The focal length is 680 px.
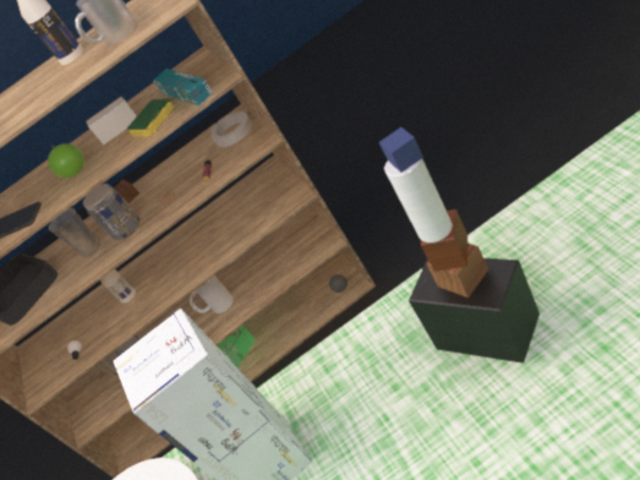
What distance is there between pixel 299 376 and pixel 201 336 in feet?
0.636

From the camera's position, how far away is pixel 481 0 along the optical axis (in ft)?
9.032

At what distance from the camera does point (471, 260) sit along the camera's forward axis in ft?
2.003

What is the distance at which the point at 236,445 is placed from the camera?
2.035 feet

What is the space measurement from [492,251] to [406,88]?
6.216 ft

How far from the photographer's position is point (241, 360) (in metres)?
1.968

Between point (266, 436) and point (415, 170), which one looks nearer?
point (415, 170)

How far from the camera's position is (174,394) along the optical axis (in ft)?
1.838

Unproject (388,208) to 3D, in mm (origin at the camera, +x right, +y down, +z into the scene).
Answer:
(215, -98, 2151)

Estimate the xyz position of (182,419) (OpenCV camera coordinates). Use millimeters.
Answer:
(-117, 153, 576)

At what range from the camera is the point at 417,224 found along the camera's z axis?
0.573 meters

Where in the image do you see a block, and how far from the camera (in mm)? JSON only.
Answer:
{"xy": [401, 150], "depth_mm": 523}

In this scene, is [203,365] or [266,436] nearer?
[203,365]

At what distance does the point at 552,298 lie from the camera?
2.258 feet

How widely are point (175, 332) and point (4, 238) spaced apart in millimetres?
1043

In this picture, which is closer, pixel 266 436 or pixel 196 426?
pixel 196 426

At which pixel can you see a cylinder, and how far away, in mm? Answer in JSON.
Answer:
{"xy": [421, 201], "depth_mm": 552}

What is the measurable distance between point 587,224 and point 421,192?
0.276 metres

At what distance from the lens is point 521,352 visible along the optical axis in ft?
2.117
